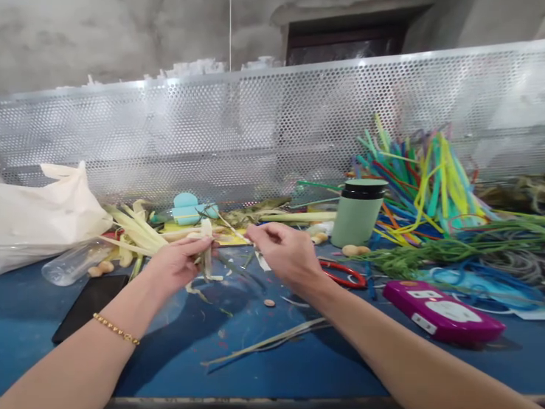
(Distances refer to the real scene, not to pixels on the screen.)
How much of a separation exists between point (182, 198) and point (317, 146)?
44.0cm

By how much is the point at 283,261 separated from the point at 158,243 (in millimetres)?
282

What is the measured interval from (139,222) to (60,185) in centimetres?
20.5

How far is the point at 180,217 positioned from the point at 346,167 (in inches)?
20.65

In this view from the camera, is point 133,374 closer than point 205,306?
Yes

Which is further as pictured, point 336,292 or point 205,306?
point 205,306

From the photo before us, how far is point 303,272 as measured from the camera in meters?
0.28

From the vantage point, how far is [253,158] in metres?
0.84

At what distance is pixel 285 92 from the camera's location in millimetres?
765

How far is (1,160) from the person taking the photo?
0.47m

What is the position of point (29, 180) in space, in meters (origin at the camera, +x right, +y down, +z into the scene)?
(-0.720, -0.115, 0.512)

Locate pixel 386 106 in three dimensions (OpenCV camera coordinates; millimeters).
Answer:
(265, -330, 796)

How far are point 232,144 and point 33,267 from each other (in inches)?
28.79

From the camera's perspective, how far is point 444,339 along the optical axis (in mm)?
336

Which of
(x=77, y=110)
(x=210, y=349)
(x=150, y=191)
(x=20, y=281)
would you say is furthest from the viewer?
(x=150, y=191)

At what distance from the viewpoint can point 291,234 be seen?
315mm

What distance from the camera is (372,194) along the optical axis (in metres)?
0.55

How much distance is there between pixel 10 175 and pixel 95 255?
0.48 metres

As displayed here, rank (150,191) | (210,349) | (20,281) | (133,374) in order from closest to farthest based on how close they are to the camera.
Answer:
1. (133,374)
2. (210,349)
3. (20,281)
4. (150,191)

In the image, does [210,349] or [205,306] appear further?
[205,306]

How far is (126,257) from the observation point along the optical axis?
1.326 feet

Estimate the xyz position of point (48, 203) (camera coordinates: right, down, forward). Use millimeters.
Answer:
(-328, -8, 259)

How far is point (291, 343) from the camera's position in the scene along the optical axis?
0.927 ft
